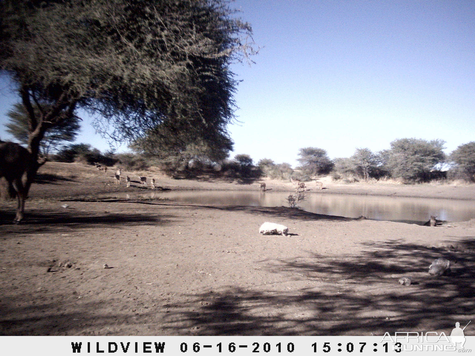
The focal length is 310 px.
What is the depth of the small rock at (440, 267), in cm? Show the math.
Opposite edges: (429, 267), (450, 267)
Real span: about 33.7 cm
Span in pixels = 450 - 429 = 21 px
Distance from the camera = focal length * real span / span in pixels = 310 * 33.7 / 21 = 497.5 cm
